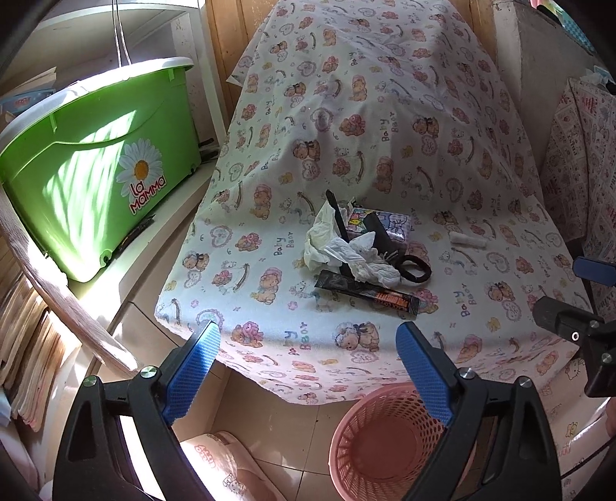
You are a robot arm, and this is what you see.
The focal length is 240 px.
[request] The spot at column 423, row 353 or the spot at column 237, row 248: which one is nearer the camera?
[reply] the spot at column 423, row 353
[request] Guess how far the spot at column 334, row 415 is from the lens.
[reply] 0.480 m
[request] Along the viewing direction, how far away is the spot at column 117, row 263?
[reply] 0.282 m
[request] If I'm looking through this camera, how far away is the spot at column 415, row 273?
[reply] 0.230 m
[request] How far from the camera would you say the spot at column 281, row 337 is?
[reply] 0.199 m
